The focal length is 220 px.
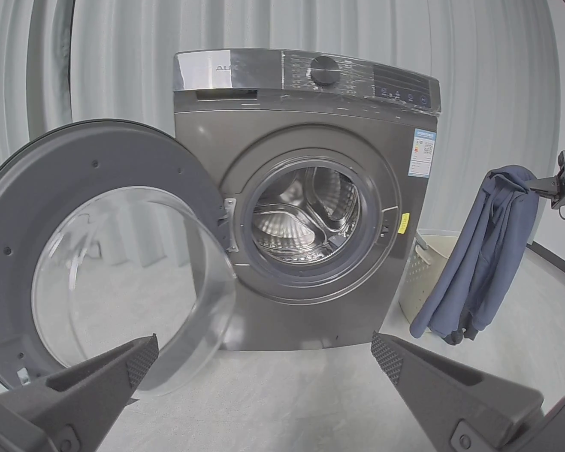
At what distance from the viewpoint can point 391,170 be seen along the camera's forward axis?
0.48 metres

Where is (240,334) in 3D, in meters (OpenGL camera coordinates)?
(-0.126, -0.335, -0.638)

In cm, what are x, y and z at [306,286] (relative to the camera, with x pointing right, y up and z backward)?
(6.6, -16.1, -58.2)

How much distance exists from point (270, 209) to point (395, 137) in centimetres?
48.5

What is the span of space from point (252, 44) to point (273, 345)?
112.7 cm

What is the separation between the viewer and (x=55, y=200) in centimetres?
15.5

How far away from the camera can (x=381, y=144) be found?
0.45 meters

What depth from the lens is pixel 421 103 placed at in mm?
416

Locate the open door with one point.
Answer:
(97,258)

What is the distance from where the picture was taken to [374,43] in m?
0.81

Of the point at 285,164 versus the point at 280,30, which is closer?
the point at 285,164

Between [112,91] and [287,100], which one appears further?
[112,91]

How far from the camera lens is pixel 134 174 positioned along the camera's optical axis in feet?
0.78

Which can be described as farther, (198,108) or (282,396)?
(282,396)

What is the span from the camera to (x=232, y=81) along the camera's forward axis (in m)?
0.37

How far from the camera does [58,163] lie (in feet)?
0.49

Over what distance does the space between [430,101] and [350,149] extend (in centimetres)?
22.8

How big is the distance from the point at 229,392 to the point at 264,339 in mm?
193
